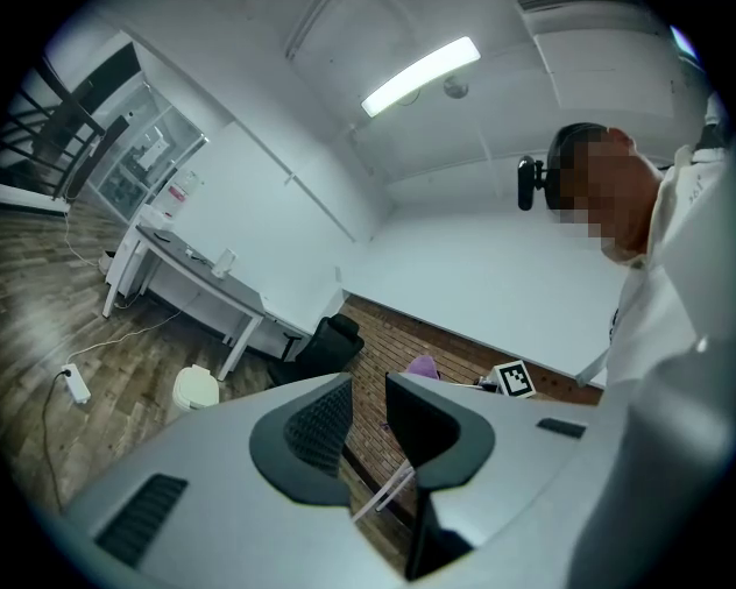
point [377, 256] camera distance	7.7 feet.
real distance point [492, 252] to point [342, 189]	6.6 feet.
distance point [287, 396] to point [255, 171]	7.8 feet.
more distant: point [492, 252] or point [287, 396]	Point [492, 252].
